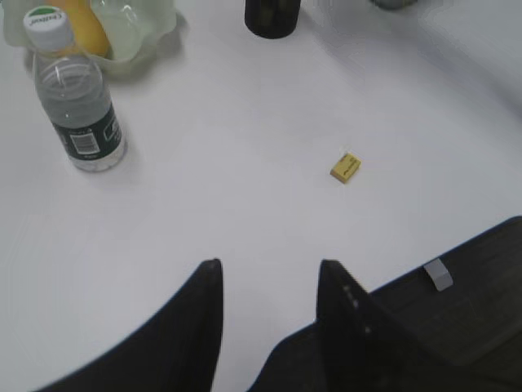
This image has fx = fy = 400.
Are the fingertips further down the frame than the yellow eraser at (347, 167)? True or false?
true
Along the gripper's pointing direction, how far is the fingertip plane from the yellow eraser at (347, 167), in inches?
13.3 inches
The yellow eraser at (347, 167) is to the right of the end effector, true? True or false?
true
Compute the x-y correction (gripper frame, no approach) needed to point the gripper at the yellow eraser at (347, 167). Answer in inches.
3.7 inches right / 3.0 inches down
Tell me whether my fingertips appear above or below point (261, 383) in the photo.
above
